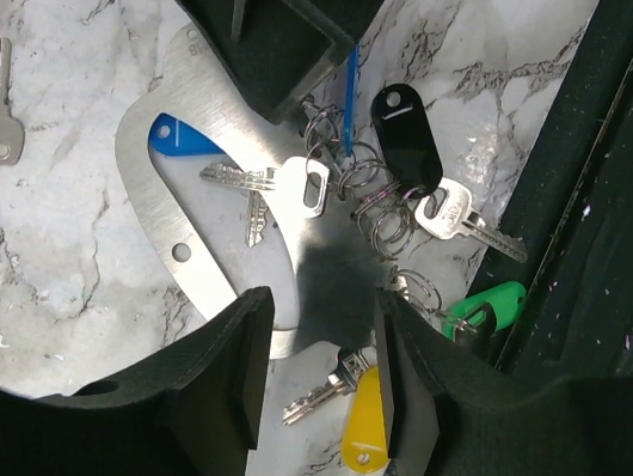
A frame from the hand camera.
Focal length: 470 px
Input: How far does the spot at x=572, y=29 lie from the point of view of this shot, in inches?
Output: Approximately 7.8 in
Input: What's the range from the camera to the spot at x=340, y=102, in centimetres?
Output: Approximately 20.0 cm
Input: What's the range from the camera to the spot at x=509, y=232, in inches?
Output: Approximately 7.9 in
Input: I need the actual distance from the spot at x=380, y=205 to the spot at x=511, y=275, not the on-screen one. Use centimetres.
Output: Approximately 6.6 cm
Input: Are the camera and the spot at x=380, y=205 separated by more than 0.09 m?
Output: Yes
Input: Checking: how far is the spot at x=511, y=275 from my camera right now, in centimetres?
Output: Approximately 20.2 cm
